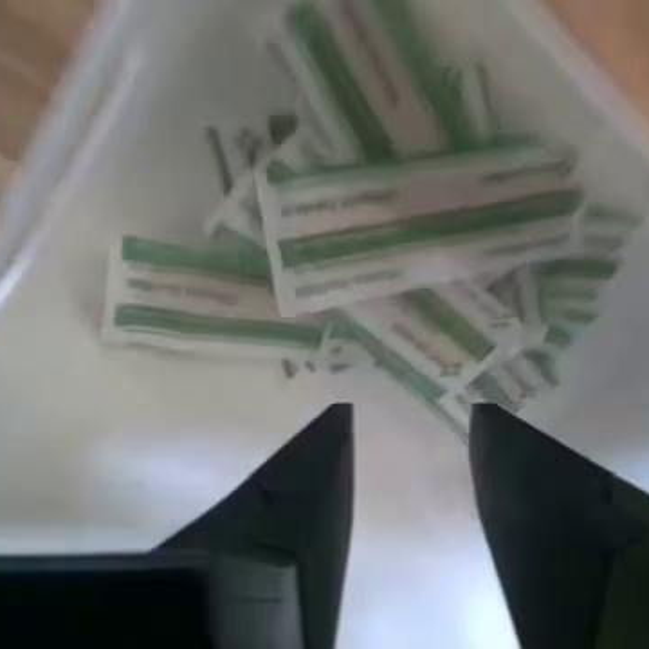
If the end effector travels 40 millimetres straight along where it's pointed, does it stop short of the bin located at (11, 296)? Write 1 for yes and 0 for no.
1

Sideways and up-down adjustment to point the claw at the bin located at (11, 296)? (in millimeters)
114 millimetres to the left, 4 millimetres up

